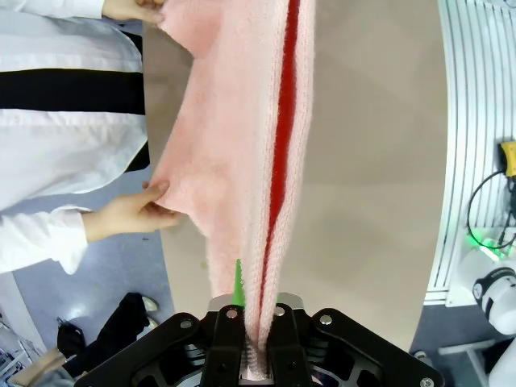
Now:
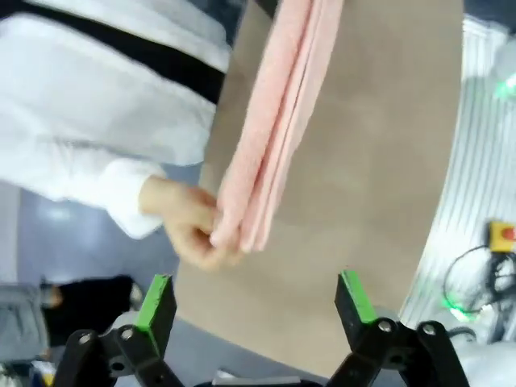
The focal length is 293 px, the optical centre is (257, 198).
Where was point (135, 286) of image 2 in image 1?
[146, 299]
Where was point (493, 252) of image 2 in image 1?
[509, 177]
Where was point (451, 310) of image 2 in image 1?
[480, 248]
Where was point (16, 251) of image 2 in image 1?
[25, 303]
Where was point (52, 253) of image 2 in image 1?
[57, 293]
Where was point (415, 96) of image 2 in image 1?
[387, 19]
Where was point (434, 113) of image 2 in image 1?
[415, 35]
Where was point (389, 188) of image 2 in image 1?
[386, 142]
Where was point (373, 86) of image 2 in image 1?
[331, 20]
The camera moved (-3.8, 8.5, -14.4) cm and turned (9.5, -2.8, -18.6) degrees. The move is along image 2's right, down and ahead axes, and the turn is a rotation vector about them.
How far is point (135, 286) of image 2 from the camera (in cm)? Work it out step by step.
In image 1: (146, 299)
Lens distortion: too large to triangulate
Estimated depth ≈ 192.9 cm
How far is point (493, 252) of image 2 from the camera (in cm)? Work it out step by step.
In image 1: (509, 177)
Lens distortion: too large to triangulate
Estimated depth ≈ 65.0 cm
